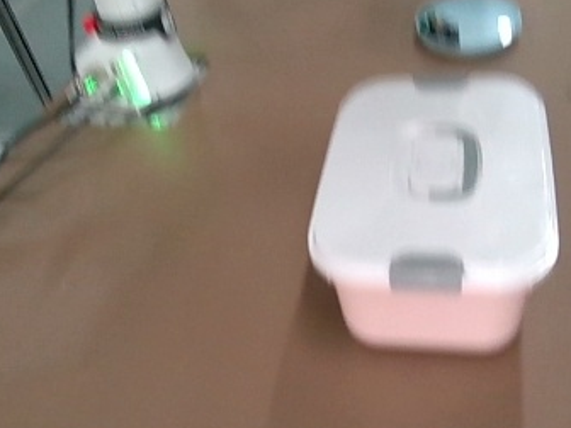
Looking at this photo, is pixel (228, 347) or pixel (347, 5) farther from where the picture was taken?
pixel (347, 5)

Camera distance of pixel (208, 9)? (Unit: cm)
142.4

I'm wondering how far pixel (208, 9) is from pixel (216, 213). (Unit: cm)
65.2

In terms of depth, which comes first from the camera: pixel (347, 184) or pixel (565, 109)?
pixel (347, 184)

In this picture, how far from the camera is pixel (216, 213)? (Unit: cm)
93.6

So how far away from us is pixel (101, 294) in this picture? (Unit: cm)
85.8

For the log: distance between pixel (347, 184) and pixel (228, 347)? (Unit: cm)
23.8

